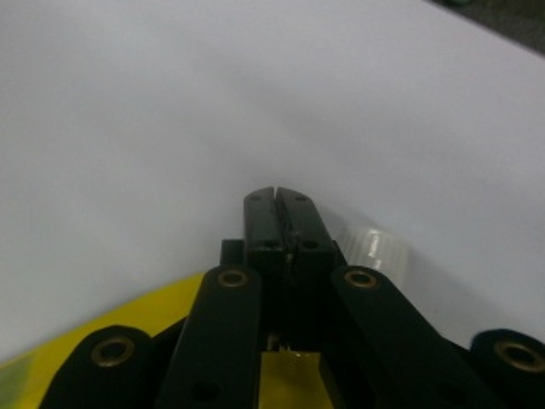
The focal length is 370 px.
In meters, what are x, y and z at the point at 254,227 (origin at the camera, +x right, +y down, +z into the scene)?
(-0.004, 0.005, 0.085)

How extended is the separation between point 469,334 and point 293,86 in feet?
0.320

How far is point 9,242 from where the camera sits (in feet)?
0.352

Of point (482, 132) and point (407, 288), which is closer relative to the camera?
point (407, 288)

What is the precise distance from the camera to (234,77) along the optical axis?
13.6cm

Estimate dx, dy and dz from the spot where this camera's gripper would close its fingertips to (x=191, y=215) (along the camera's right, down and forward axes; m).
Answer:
(-0.024, -0.005, 0.003)

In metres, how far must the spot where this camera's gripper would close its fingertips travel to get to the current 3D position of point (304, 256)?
0.036

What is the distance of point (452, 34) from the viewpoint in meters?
0.151

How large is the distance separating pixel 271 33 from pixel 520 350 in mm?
129

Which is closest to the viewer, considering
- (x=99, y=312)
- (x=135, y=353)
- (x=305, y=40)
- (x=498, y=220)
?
(x=135, y=353)

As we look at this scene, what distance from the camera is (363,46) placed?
146 millimetres

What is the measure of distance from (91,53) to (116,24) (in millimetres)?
17

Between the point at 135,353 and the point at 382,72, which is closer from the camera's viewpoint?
the point at 135,353

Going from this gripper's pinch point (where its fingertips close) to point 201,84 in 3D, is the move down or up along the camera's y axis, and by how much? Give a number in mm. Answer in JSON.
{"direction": "up", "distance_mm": 53}

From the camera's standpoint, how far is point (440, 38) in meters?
0.150

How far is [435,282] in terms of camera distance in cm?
11.5

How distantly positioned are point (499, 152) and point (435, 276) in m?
0.051

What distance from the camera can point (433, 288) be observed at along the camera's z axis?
0.374 ft

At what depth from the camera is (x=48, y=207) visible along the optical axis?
0.113 m

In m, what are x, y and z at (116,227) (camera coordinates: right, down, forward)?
(-0.049, 0.007, 0.112)

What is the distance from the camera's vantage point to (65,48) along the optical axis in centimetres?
13.6

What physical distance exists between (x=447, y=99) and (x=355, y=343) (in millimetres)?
109

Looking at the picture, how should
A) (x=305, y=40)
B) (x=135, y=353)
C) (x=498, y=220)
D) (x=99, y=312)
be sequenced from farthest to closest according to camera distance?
(x=305, y=40)
(x=498, y=220)
(x=99, y=312)
(x=135, y=353)

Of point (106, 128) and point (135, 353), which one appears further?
point (106, 128)

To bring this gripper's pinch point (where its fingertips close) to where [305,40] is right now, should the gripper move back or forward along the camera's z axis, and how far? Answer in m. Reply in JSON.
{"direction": "forward", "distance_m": 0.032}

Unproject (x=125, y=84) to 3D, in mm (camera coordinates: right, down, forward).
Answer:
(-55, -44, 132)
